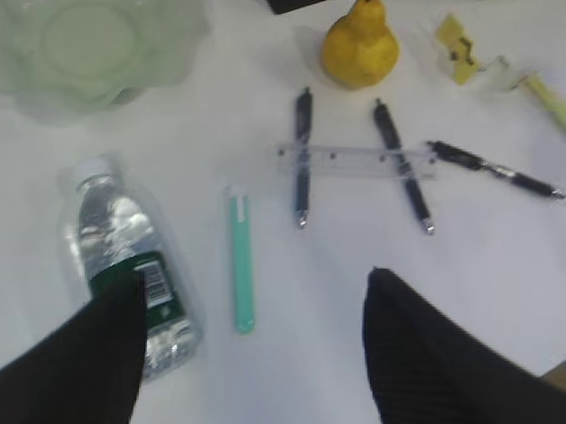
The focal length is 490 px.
In the photo, the pear at 360,44 is found to the right of the gripper.
To be level with the pear at 360,44, the gripper must still advance thirty-eight centimetres.
Looking down the gripper's axis, the fingertips are behind the green knife at 241,260 by twenty-seven centimetres.
The left/right gap between the gripper fingers and the ruler at 356,160 measures ten centimetres right.
